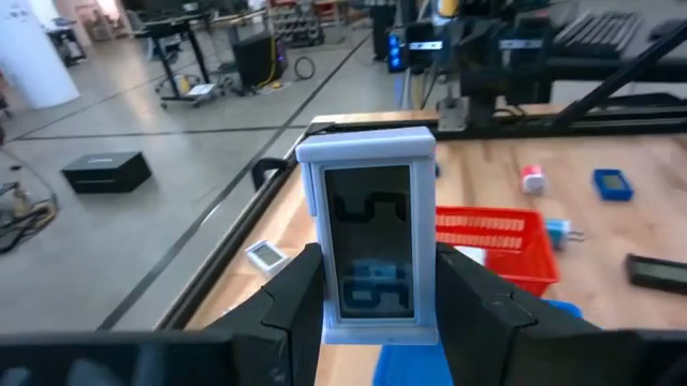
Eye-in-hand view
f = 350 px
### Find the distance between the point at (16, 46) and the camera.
4.10 m.

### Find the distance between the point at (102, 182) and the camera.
2.54 m.

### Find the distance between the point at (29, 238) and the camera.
2.18 m.

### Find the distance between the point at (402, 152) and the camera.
0.09 m.

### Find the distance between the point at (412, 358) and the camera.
0.32 m.

